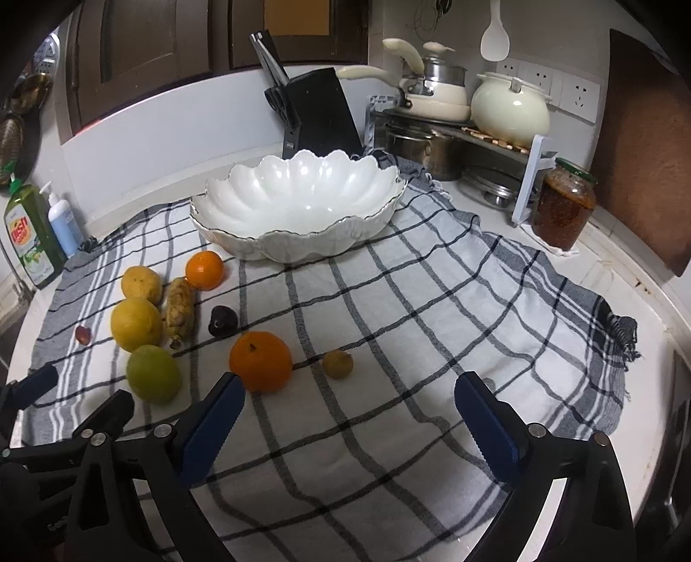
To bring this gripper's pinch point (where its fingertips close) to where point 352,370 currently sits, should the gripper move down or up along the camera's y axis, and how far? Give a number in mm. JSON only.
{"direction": "down", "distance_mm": 22}

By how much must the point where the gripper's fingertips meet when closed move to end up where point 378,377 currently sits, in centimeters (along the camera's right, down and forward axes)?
(2.2, 2.7, 7.6)

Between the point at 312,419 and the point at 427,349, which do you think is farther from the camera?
the point at 427,349

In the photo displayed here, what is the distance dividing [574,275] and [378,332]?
1.135 ft

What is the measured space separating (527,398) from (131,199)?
73.4 cm

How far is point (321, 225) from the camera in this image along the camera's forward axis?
0.359m

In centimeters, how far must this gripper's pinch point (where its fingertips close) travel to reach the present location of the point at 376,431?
7.5

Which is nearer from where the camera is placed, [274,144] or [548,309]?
[548,309]

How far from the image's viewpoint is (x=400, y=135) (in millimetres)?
476

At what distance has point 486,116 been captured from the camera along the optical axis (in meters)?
0.352

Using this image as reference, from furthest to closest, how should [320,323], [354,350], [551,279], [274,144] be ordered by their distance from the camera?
[274,144]
[551,279]
[320,323]
[354,350]

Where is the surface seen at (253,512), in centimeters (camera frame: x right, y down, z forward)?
(-6.4, 14.3, 12.6)

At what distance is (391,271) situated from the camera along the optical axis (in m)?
0.295

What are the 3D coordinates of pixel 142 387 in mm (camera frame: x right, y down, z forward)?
(-162, 71, 154)

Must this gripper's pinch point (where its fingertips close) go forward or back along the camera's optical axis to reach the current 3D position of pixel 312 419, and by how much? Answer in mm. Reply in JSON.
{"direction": "forward", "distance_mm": 49}

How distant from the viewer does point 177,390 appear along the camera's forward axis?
0.586 feet

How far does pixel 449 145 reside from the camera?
1.508 feet

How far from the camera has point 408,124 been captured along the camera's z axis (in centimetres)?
46.1

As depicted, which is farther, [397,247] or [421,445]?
[397,247]

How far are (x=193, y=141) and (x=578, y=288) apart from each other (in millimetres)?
743

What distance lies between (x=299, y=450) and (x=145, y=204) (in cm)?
58.3

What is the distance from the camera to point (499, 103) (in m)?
0.315

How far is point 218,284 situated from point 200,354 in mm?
91

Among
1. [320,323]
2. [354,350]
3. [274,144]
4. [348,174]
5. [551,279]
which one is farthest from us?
[274,144]

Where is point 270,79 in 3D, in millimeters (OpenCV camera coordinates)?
(-161, -444, 391)

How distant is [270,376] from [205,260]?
160mm

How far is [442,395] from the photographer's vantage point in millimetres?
191
